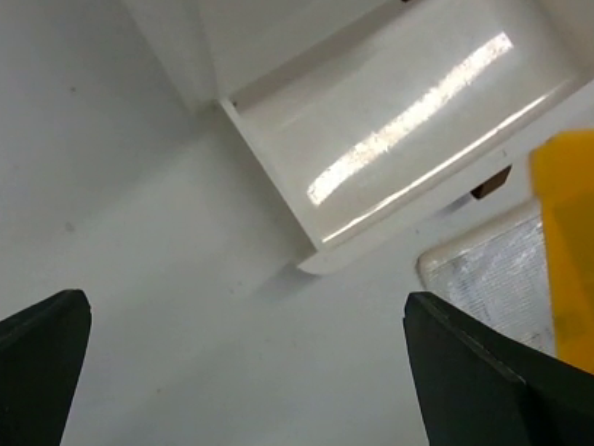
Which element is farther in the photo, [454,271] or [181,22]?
[454,271]

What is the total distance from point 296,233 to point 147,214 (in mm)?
106

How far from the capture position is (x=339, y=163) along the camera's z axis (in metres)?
0.41

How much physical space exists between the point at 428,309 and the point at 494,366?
38 millimetres

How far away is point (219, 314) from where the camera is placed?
400mm

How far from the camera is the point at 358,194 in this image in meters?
0.41

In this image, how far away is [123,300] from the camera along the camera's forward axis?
1.299 feet

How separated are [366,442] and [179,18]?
31.7 cm

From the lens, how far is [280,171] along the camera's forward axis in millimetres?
404

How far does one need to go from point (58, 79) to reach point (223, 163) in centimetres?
13.2

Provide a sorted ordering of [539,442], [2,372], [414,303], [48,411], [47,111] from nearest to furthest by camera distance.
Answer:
[539,442] → [2,372] → [48,411] → [414,303] → [47,111]

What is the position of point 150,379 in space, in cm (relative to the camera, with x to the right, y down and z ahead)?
(-10.4, 11.1, 39.5)

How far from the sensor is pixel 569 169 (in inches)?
16.29

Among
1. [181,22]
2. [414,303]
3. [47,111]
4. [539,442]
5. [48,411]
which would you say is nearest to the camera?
[539,442]

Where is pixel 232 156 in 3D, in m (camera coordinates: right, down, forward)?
(-0.046, -0.047, 0.405)

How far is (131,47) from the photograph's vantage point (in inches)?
15.81

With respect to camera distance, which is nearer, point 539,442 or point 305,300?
point 539,442

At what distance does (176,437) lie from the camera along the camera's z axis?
0.40m

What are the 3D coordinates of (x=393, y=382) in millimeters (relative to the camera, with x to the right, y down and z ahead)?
(69, 114, 406)

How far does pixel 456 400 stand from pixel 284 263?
0.967ft

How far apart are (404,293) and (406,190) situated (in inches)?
2.89

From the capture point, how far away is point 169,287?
0.40 meters

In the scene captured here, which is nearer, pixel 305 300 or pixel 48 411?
pixel 48 411
